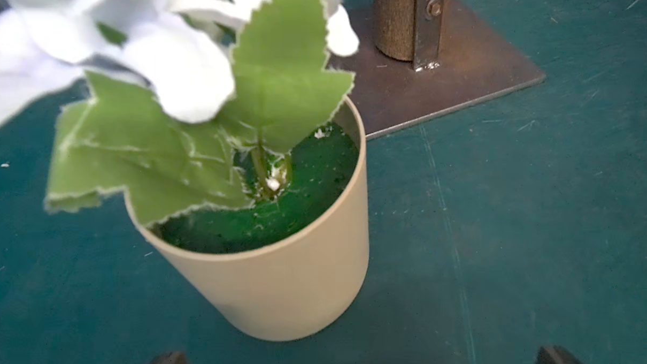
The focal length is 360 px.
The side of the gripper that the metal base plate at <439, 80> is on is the right.
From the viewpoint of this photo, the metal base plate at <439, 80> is 25 centimeters away.
